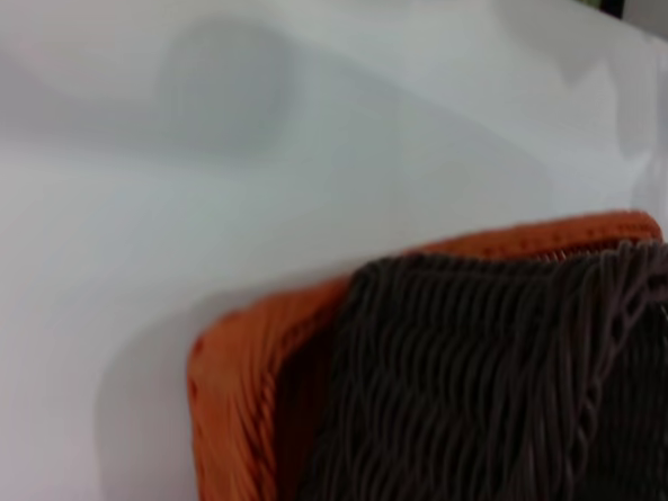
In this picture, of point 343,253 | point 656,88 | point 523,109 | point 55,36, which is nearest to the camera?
point 55,36

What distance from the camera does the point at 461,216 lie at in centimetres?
42.2

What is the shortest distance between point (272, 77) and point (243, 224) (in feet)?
0.23

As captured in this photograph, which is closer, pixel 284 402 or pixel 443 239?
pixel 284 402

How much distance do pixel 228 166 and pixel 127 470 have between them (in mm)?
144

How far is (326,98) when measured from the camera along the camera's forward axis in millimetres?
344

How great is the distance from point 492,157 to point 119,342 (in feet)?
0.84

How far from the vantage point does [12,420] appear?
27.4 centimetres

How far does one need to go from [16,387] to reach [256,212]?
127 millimetres

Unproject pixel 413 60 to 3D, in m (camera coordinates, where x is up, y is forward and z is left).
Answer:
(0.105, 0.377, -0.044)

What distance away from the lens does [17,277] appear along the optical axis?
267 mm

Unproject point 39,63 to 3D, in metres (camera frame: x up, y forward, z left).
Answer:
(0.070, 0.260, 0.111)

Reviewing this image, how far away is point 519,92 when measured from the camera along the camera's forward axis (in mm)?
437

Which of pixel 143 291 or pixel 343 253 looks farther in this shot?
pixel 343 253

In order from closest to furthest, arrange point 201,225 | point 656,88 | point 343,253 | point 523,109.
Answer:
point 201,225
point 343,253
point 523,109
point 656,88

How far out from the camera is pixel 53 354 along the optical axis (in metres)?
0.28

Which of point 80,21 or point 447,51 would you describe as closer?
point 80,21

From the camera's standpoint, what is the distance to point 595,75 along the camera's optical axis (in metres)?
0.48

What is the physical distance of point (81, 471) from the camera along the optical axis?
29.5 cm

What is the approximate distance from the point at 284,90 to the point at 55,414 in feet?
0.58

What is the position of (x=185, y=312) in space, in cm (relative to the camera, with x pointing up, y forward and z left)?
(-2.8, 31.4, 6.8)

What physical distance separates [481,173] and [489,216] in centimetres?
3.0

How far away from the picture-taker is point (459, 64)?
0.40 m
